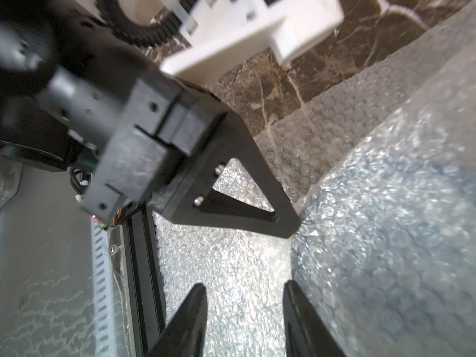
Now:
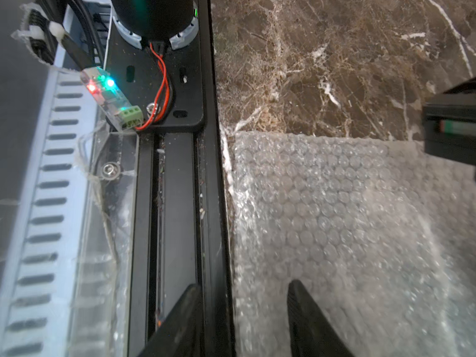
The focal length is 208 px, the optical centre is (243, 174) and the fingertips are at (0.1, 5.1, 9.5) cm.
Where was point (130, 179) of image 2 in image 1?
[121, 249]
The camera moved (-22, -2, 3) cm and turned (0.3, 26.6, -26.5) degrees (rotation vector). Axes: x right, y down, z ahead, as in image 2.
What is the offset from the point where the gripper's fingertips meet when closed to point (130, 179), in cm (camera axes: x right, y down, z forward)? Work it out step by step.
Same point in image 1: (121, 249)
Lens distortion: small
Corrected for the turn = (121, 249) rotated by (-0.3, -26.6, 26.5) degrees = (-119, 164)
Shift in x = -119 − 130 = -249 px
Pixels from centre = -119 − 243 = -362 px
Depth = (focal length × move right − pixels from centre × move ahead) / shift = (208 × (-22) − (-362) × 3) / (-249) = (-4576 − (-1086)) / (-249) = -3490 / (-249) = 14.0 cm
Right of the camera = (x − centre x) × depth / focal length = (130 − 243) × 14.0 / 208 = -7.6 cm
Down from the camera = (y − centre y) × depth / focal length = (179 − 174) × 14.0 / 208 = 0.3 cm
Offset = (right, down, depth) − fingertips = (-7.6, 0.3, 14.0) − (0.1, 5.1, 9.5) = (-7.7, -4.8, 4.5) cm
Between the fingers? no
